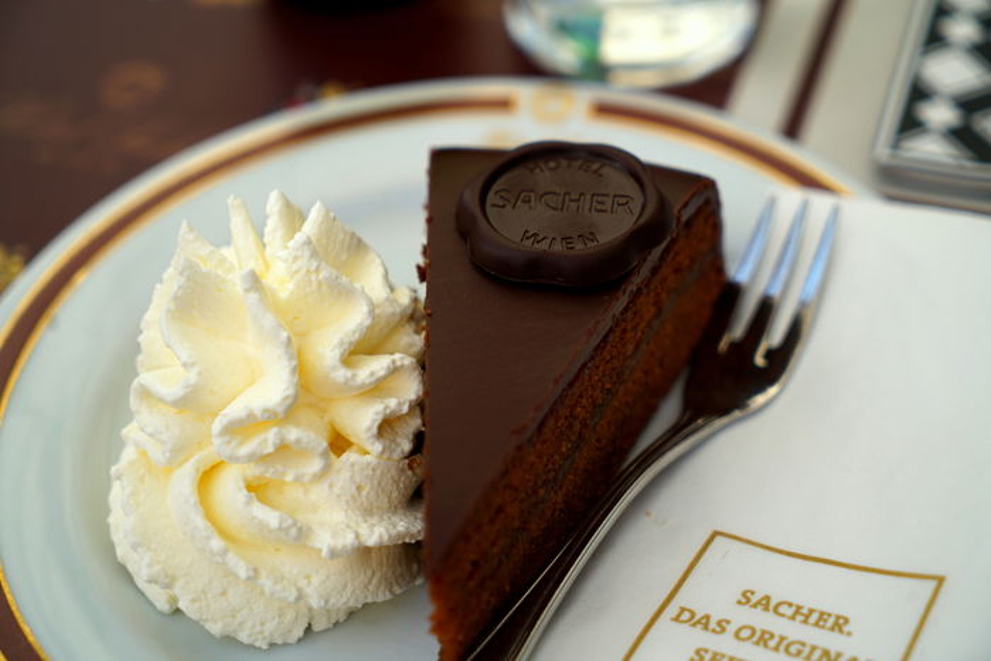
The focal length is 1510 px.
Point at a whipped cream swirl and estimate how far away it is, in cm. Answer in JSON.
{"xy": [275, 430], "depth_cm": 25.5}
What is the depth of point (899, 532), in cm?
25.9
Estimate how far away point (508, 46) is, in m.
0.39
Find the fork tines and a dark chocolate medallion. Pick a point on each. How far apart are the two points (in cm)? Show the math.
Fork tines: at (780, 278), depth ≈ 30.5 cm
Dark chocolate medallion: at (562, 215), depth ≈ 27.9 cm
Difference across the image ≈ 4.6 cm
Depth difference = 30.5 - 27.9 = 2.6 cm
Total distance = √(difference across the image² + depth difference²) = √(4.6² + 2.6²) = 5.3 cm
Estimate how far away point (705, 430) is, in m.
0.28
